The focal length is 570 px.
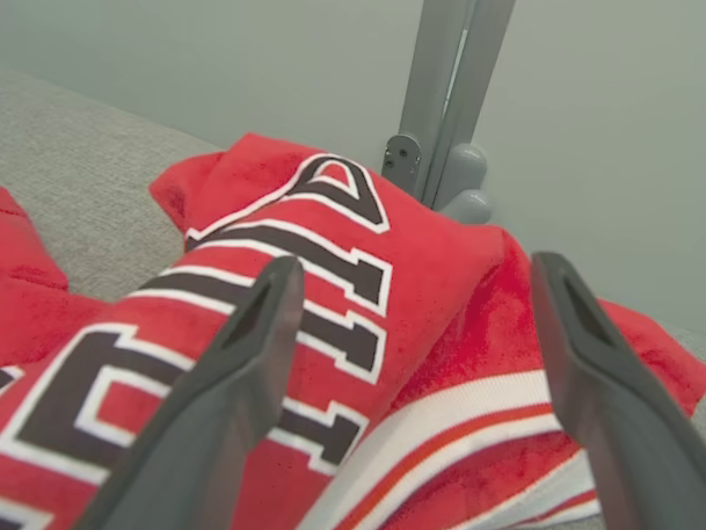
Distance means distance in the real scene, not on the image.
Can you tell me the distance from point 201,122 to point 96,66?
0.416 ft

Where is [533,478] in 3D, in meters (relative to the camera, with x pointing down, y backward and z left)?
(0.057, -0.152, -0.048)

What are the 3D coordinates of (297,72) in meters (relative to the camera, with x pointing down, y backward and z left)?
(-0.178, -0.521, 0.051)

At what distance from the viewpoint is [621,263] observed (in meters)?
0.501

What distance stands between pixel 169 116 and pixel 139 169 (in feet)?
1.287

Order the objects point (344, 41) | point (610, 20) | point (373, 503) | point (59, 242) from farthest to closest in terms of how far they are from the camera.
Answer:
point (344, 41) > point (610, 20) > point (59, 242) > point (373, 503)

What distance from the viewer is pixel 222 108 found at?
580mm

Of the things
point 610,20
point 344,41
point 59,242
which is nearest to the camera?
point 59,242

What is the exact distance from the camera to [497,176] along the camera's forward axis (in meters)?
0.507

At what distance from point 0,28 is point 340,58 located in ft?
1.321

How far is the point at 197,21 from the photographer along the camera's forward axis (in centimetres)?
52.8

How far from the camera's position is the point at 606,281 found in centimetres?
51.7

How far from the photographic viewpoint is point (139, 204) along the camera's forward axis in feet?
0.753

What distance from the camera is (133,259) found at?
209 mm

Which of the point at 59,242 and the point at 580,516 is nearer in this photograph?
the point at 580,516

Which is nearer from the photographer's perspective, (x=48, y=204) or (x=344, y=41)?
(x=48, y=204)

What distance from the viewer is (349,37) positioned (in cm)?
48.0

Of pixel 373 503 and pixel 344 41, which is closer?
pixel 373 503

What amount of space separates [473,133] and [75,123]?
12.97 inches

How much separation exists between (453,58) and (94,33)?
37.3 cm

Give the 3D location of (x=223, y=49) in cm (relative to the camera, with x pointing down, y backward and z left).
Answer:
(-20.3, -53.5, 12.2)

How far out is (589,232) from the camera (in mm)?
499

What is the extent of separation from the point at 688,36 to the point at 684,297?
0.766 ft
